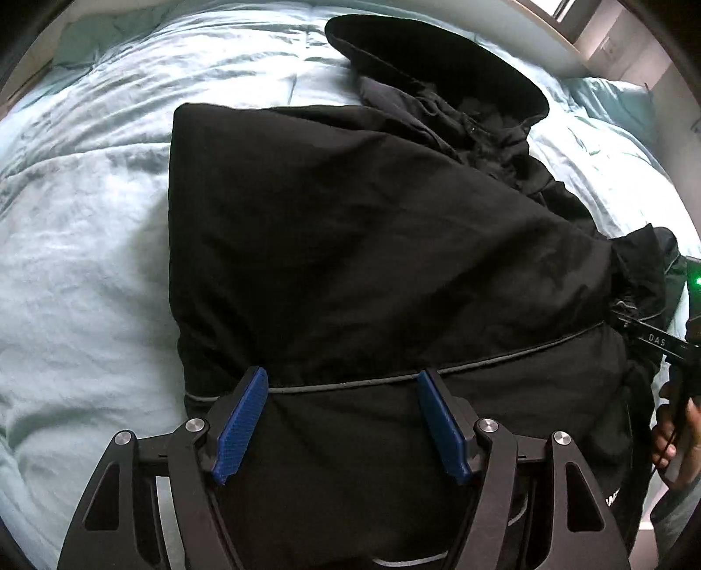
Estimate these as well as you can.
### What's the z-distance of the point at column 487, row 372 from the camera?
The point at column 487, row 372 sits about 4.5 inches away.

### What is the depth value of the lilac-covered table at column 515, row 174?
There isn't a lilac-covered table in this view.

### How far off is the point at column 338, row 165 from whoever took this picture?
I'd estimate 4.2 inches.

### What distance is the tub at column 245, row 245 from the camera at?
This photo doesn't show any tub.

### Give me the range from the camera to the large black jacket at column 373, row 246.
The camera is 4.4 inches from the large black jacket at column 373, row 246.

